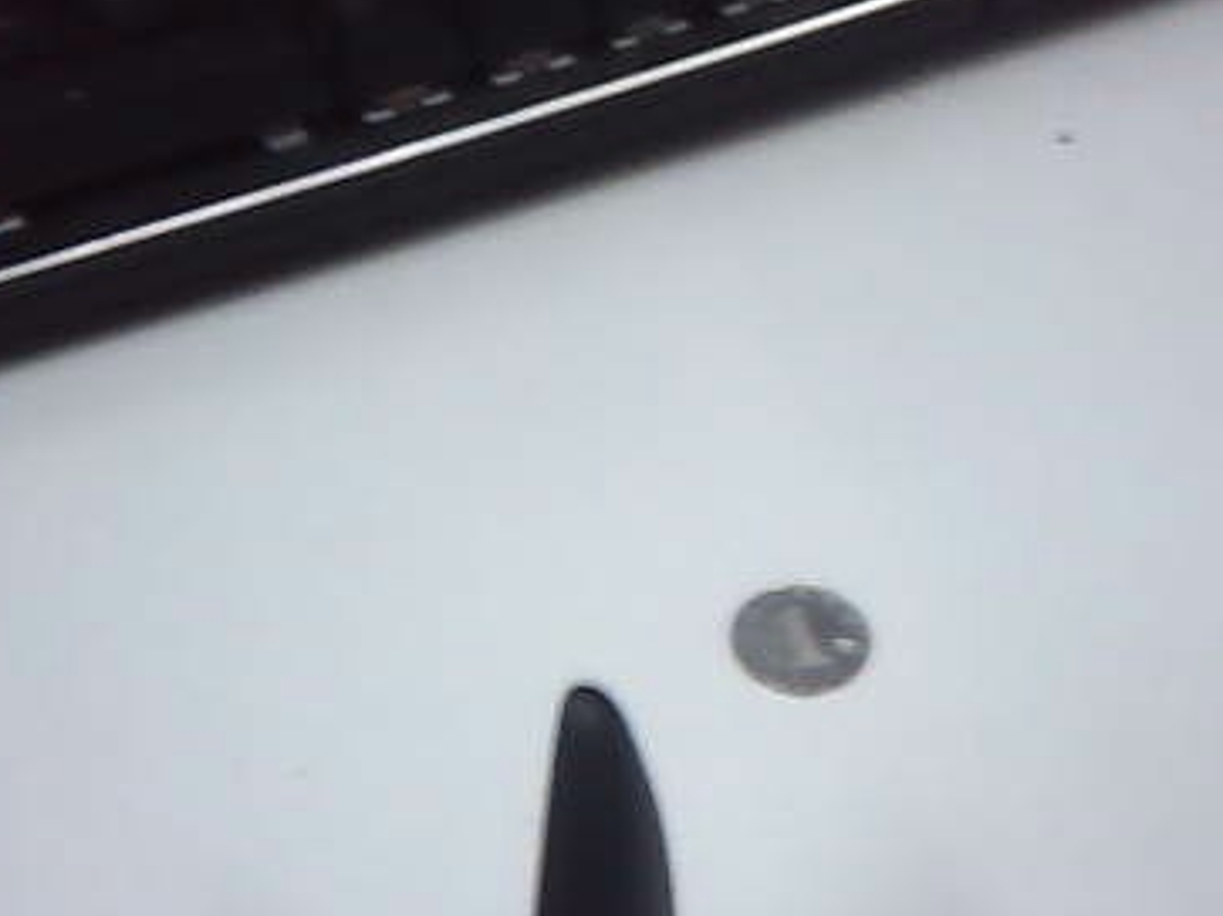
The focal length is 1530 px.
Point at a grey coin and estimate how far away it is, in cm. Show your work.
Location: (805, 637)
Edge pixels: (757, 595), (845, 684)
Apparent size = sqrt((845 - 757)**2 + (684 - 595)**2) = 125 px
Real size ~ 1.8 cm
Depth = focal length * real size / apparent size = 1530 * 1.8 / 125 = 22.0 cm
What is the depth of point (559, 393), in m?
0.241
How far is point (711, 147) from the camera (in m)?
0.294
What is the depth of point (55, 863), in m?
0.179
